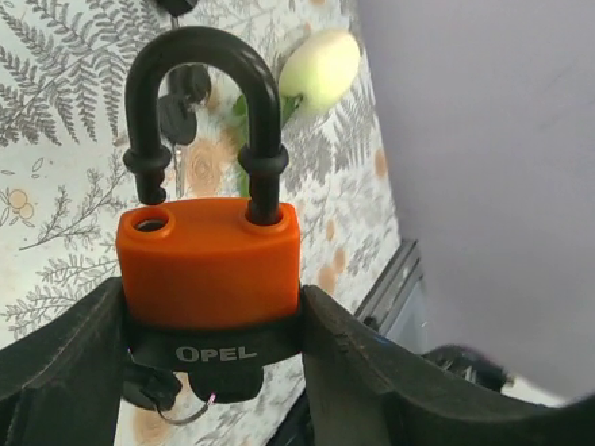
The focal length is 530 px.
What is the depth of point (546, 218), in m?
0.66
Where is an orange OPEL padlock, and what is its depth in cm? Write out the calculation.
Location: (210, 265)
Edge pixels: (130, 212), (294, 212)
Size in pixels = 294 − 130 = 164 px
True size ≈ 3.8 cm
Distance from the camera = focal length × true size ÷ size in pixels = 530 × 3.8 ÷ 164 = 12.3 cm
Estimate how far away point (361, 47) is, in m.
0.65
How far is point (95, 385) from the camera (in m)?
0.11
